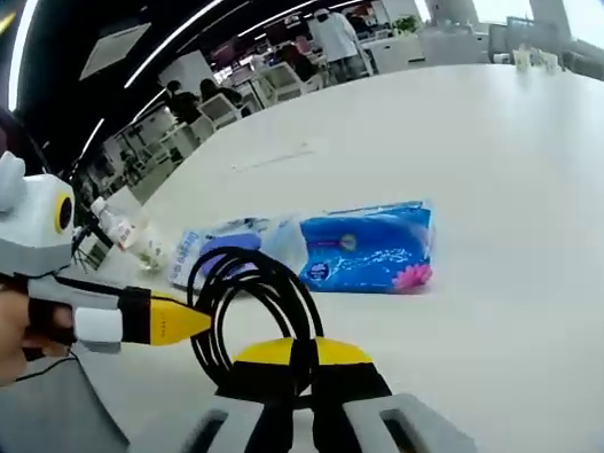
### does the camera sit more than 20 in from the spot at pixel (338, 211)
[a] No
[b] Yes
a

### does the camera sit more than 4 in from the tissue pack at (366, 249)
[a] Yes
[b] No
a

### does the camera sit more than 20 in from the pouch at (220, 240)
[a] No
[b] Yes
a

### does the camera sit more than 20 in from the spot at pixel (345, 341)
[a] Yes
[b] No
b

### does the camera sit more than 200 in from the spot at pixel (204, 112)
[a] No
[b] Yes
a

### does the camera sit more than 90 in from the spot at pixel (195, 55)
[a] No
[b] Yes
b

